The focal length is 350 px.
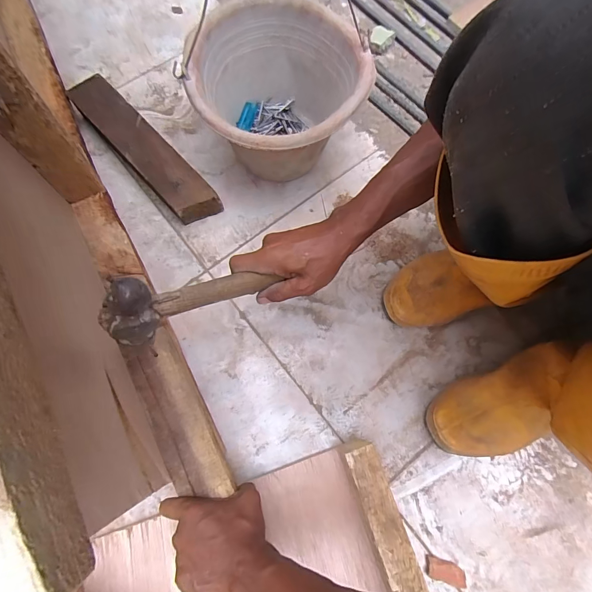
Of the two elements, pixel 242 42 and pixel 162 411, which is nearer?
pixel 162 411

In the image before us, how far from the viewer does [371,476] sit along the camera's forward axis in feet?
1.297

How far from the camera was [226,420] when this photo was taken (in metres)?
0.483

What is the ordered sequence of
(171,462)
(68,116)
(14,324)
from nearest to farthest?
(14,324), (171,462), (68,116)

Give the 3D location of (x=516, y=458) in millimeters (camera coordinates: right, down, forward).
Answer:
(305, 224, 482)

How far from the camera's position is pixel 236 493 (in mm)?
389

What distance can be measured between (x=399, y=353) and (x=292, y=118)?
439mm

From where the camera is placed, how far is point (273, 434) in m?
0.481

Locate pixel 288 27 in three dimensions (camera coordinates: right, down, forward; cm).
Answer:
(-1.1, -40.4, 52.6)

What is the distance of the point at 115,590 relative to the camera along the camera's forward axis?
41.4 cm

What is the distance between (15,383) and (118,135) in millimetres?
558

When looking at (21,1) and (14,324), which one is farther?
(21,1)

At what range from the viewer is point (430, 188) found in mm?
367

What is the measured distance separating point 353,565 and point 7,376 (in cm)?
45.0

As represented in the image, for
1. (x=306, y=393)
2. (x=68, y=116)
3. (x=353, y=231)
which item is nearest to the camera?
(x=353, y=231)

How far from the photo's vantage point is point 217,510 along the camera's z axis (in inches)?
14.19

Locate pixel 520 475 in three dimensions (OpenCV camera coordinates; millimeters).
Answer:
(306, 244, 475)

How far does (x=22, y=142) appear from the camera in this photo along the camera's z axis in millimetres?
420

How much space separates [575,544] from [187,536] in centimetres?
49.1

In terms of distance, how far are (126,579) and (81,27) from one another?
94.5 cm

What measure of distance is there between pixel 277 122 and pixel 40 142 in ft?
1.152

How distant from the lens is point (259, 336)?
1.709 ft
